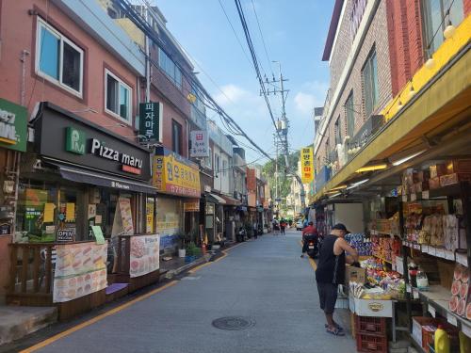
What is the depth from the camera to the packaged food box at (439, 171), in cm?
466.4
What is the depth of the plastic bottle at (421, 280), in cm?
517.2
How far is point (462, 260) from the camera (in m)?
3.94
